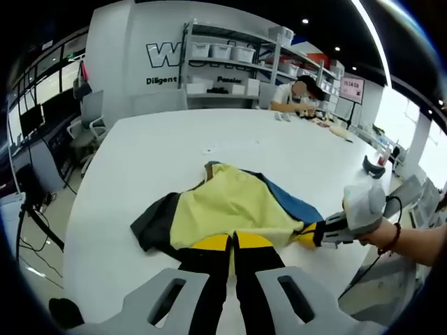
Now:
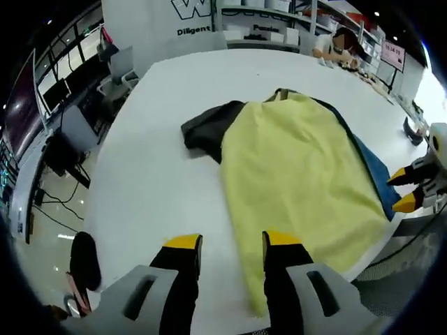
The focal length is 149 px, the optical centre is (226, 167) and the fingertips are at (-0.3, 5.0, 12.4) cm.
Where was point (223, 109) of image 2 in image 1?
[163, 204]
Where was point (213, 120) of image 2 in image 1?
[157, 218]
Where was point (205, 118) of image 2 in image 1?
[152, 218]
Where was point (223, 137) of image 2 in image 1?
[169, 235]
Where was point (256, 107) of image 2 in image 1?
[189, 198]
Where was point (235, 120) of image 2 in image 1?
[174, 216]
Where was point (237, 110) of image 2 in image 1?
[174, 204]
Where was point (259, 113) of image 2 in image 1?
[193, 203]
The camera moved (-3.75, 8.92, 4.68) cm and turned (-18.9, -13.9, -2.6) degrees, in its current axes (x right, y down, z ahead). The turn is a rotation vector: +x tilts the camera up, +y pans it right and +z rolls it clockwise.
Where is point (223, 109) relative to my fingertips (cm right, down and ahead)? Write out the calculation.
Same point in image 1: (163, 204)
Lens distortion: too large to triangulate
Depth: about 27.1 cm
Right of the camera: about -0.6 cm
Down from the camera: about -11.2 cm
From the fingertips = (right, down, depth) - fingertips = (-0.6, -11.2, 27.1) - (-0.3, 5.0, 12.4) = (-0.3, -16.2, 14.7) cm
Is that point where the fingertips would close? no
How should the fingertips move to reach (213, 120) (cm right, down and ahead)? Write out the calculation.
Same point in image 1: (157, 218)
Lens distortion: too large to triangulate
Depth: about 26.1 cm
Right of the camera: about -2.5 cm
Down from the camera: about -8.6 cm
From the fingertips = (right, down, depth) - fingertips = (-2.5, -8.6, 26.1) - (-0.3, 5.0, 12.4) = (-2.2, -13.6, 13.7) cm
Is that point where the fingertips would close? no
